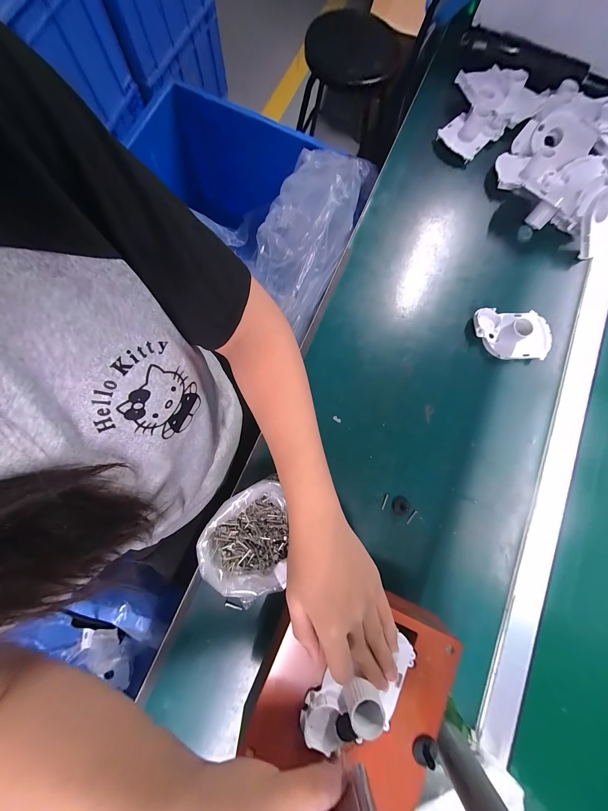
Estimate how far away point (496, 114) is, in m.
0.385
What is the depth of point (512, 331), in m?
0.334
